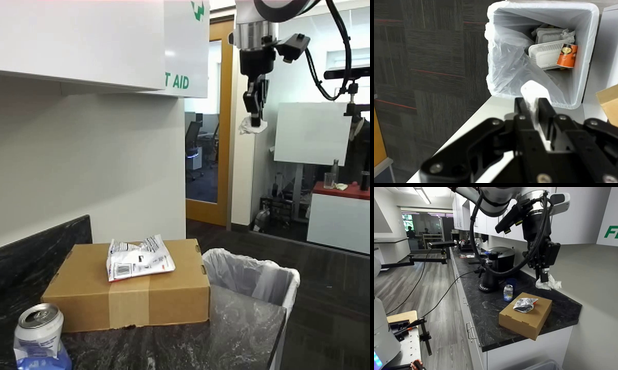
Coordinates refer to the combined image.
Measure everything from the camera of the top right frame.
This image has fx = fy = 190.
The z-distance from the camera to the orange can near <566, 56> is 37.0 inches.
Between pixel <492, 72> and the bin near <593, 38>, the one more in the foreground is the bin near <593, 38>.
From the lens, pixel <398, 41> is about 75.2 inches away.
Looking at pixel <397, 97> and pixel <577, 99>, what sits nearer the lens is pixel <577, 99>.
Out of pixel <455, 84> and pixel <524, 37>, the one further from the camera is pixel <455, 84>.
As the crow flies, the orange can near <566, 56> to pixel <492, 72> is 16.4 inches.
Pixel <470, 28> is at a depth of 61.7 inches.
